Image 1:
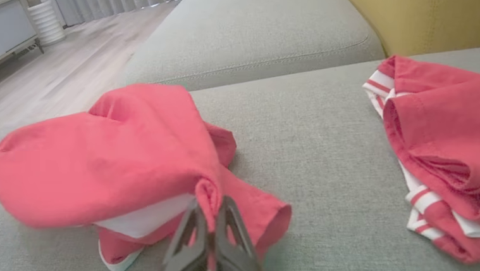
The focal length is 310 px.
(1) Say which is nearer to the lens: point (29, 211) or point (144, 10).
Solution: point (29, 211)
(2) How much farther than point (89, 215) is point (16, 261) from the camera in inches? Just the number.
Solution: 3.1
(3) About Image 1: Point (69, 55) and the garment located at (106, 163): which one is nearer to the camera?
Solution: garment located at (106, 163)
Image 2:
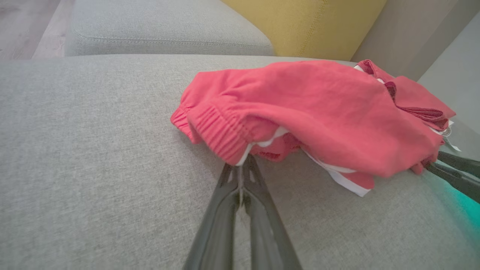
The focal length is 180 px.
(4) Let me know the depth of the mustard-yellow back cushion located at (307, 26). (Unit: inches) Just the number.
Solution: 21.2
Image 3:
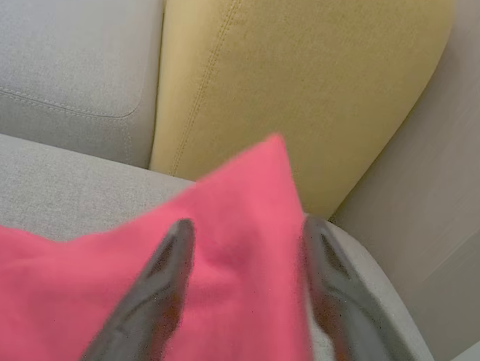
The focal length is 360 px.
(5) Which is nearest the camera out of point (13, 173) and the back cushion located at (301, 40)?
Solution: point (13, 173)
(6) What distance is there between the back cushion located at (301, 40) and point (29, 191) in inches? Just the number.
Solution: 12.3
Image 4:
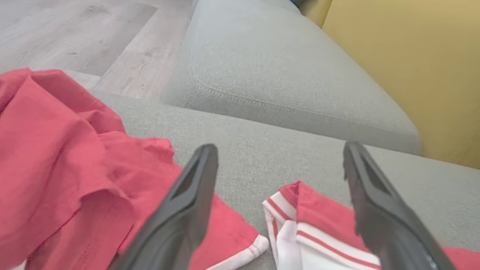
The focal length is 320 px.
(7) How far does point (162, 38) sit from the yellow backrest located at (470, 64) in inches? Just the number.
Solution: 57.8
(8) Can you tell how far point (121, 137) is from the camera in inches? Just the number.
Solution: 10.7
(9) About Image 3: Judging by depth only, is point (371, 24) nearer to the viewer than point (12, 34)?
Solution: yes
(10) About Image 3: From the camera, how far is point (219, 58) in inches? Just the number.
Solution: 16.7
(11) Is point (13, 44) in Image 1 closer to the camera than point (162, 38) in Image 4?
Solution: no
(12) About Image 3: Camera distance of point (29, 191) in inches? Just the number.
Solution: 11.1
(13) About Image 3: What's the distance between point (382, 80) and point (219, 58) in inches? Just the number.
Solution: 8.0
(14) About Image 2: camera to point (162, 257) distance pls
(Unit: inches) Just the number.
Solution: 4.0
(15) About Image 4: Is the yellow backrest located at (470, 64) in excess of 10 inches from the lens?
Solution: yes
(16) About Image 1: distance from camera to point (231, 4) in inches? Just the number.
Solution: 34.1
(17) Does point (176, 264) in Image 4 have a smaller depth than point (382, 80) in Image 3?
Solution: yes
